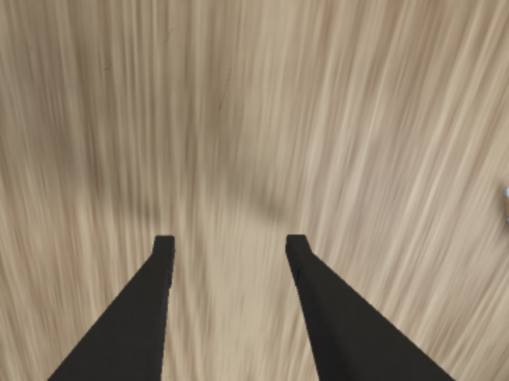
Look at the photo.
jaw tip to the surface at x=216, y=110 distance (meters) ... 0.055
